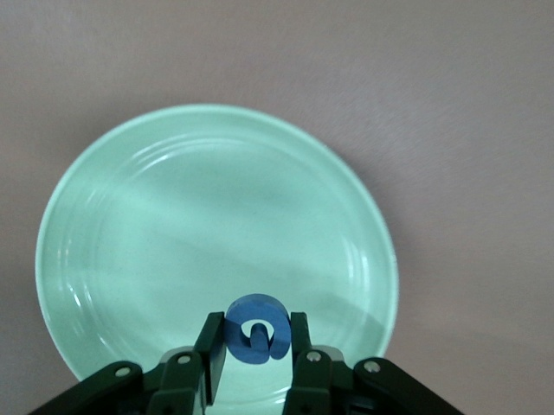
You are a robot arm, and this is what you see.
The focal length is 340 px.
pixel [273, 324] z-depth: 14 cm
distance camera to pixel [198, 309]: 20 cm
lens-to-pixel [451, 367] distance: 20 cm
